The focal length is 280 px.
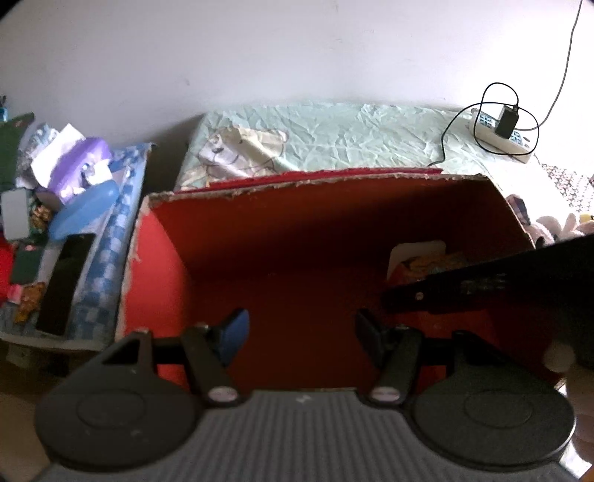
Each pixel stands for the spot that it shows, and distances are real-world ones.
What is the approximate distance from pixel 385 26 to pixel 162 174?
0.62 m

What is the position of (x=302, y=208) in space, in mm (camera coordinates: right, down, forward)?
(-3, -29, 210)

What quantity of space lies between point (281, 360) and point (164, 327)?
0.357ft

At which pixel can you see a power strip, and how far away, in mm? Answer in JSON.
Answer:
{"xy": [511, 147], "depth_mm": 457}

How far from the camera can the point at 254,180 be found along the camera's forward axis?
19.0cm

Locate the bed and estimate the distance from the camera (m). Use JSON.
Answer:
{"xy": [353, 130], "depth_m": 0.472}

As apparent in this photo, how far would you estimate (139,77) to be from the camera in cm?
41.2

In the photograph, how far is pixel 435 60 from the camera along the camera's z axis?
0.46 meters

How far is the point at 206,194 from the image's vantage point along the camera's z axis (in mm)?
182

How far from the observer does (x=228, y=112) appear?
1.661ft

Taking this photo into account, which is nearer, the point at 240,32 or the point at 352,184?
the point at 352,184

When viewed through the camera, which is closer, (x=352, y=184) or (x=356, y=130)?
(x=352, y=184)

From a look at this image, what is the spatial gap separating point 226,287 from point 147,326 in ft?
0.41

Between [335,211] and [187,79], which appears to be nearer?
[335,211]

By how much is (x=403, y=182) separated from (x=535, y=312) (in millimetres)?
155

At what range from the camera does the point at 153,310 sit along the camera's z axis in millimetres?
167

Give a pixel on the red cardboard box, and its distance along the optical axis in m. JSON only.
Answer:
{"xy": [260, 260], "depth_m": 0.261}

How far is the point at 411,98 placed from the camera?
1.779 ft

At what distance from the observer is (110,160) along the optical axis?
1.394 feet

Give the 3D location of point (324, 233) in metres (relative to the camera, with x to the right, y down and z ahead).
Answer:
(0.016, -0.011, 0.241)
